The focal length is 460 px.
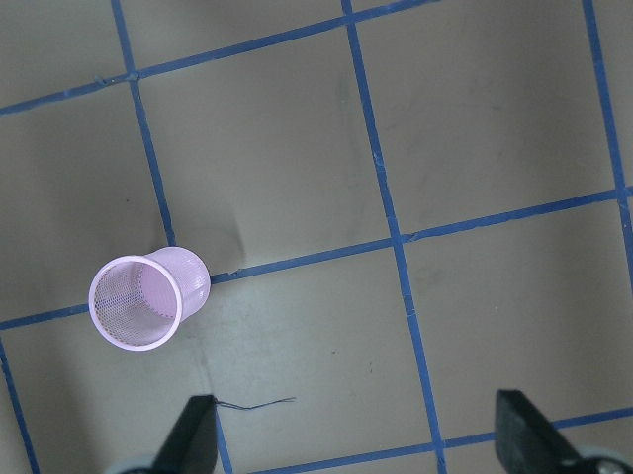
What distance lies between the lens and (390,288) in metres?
0.51

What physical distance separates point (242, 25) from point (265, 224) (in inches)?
8.48

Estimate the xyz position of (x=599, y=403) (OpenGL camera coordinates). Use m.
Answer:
(0.308, -0.188, -0.504)

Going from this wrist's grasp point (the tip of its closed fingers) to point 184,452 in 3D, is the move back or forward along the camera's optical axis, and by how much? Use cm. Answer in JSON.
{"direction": "back", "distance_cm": 4.7}

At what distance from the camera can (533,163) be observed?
48.4 cm

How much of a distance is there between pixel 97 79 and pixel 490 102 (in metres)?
0.43

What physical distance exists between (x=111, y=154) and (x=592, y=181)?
20.62 inches

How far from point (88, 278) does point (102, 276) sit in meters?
0.12

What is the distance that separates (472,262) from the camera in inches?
19.60

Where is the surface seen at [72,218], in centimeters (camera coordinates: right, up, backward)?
(-28.5, 1.7, -52.1)

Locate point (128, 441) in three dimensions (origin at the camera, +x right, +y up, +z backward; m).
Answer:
(-0.232, -0.249, -0.544)

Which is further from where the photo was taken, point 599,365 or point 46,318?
point 46,318

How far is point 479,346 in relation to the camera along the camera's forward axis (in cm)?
50.7

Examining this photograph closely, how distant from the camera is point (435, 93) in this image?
1.584 ft

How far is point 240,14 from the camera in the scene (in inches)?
19.20

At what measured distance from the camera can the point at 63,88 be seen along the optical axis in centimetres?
50.7

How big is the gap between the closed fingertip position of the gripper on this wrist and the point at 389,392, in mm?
384

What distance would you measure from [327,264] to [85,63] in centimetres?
34.8

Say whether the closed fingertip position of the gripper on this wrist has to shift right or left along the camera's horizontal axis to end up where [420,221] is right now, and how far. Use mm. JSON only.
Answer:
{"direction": "right", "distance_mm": 96}

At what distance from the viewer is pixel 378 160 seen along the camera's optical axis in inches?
19.42

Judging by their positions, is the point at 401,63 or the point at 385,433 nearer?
the point at 401,63

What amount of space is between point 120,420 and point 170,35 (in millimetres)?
447

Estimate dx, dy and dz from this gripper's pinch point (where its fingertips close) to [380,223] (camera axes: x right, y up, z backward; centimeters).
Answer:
(5.2, 7.1, -34.0)

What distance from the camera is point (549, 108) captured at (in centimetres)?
47.7

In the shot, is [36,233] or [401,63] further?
[36,233]
